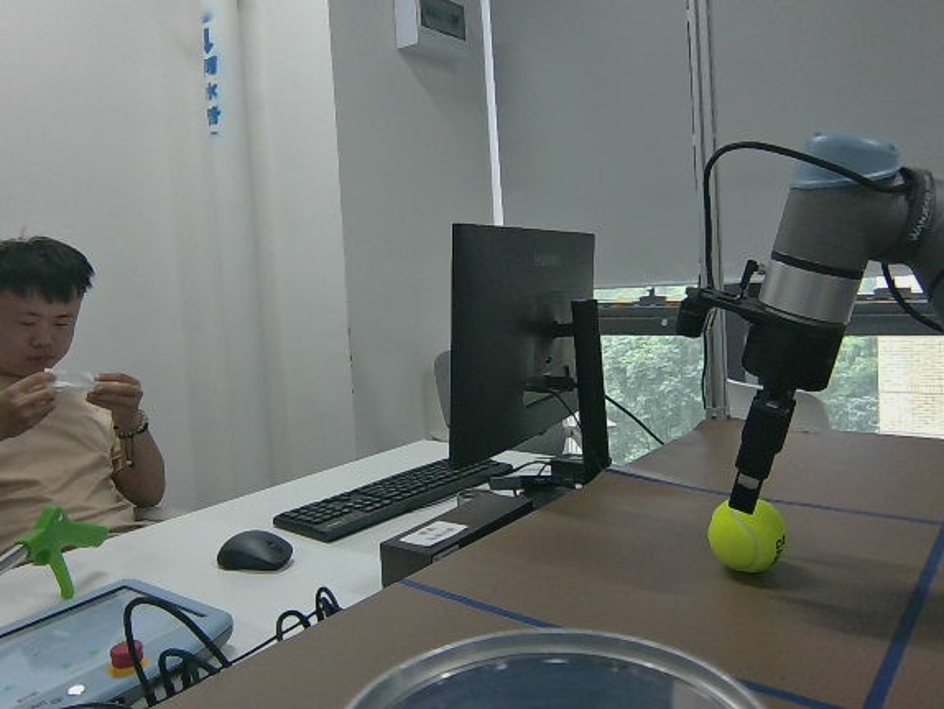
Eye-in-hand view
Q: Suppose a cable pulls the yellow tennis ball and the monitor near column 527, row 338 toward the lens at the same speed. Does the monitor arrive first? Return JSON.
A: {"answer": "no"}
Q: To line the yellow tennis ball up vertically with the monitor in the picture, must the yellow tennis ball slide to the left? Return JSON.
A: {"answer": "yes"}
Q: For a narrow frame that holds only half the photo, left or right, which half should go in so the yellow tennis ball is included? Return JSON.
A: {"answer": "right"}
